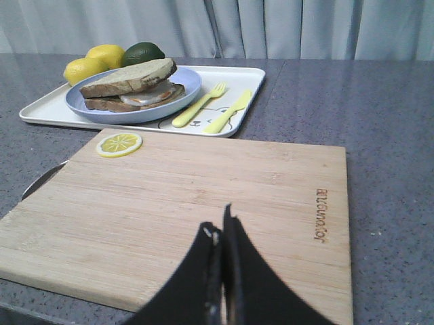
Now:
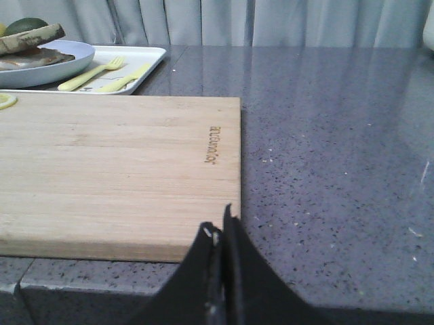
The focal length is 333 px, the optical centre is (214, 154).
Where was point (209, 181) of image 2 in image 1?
[321, 265]
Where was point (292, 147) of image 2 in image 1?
[403, 217]
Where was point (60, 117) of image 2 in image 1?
[179, 166]
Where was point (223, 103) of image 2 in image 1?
[328, 156]
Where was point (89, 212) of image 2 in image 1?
hidden
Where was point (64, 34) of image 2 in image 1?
[176, 69]
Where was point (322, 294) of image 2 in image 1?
out of view
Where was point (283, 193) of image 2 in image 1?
[393, 280]
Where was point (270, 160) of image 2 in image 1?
[379, 233]
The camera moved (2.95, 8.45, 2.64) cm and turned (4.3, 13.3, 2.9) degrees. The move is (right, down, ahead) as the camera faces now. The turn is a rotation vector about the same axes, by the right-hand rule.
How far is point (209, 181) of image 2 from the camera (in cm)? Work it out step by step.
Match in image 1: (321, 265)
Lens distortion: small
Without the rotation = (321, 265) rotated by (-4.3, -13.3, -2.9) degrees = (248, 284)
Shift in y = 284 - 181 = 103 px
Pixels from centre = 284 - 154 = 130 px
Depth = (focal length * move down - pixels from centre * move ahead) / shift = (333 * 8.45 - 130 * 2.64) / 103 = (2813.85 - 343.2) / 103 = 2470.65 / 103 = 24.0 cm
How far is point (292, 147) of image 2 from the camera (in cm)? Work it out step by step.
Match in image 1: (403, 217)
Lens distortion: small
Without the rotation = (403, 217) rotated by (-4.3, -13.3, -2.9) degrees = (316, 229)
Shift in y = 229 - 147 = 82 px
Pixels from centre = 229 - 154 = 75 px
Depth = (focal length * move down - pixels from centre * move ahead) / shift = (333 * 8.45 - 75 * 2.64) / 82 = (2813.85 - 198) / 82 = 2615.85 / 82 = 31.9 cm
